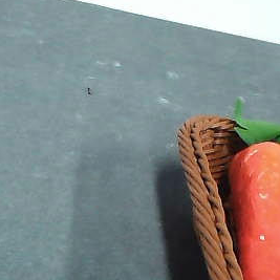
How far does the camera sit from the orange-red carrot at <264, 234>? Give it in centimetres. 27.0 cm
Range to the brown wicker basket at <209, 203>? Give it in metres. 0.255 m
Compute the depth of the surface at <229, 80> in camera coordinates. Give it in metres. 0.598 m
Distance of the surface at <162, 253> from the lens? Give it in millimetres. 306 mm
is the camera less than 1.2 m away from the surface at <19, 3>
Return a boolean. true
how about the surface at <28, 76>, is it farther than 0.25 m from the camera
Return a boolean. true
